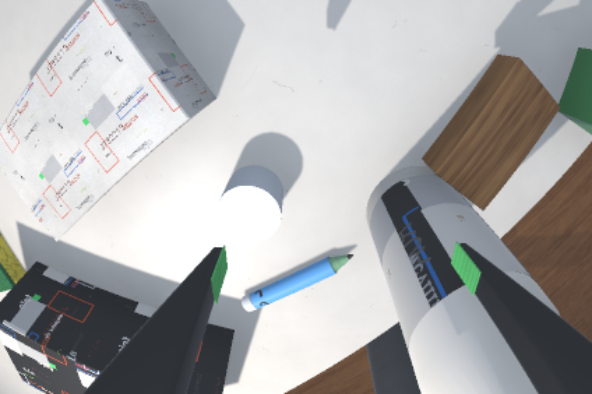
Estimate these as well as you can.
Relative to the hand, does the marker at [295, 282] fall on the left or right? Left
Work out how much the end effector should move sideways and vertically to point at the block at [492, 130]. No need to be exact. Right: 96mm, up: 32mm
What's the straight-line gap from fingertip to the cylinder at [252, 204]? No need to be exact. 83mm
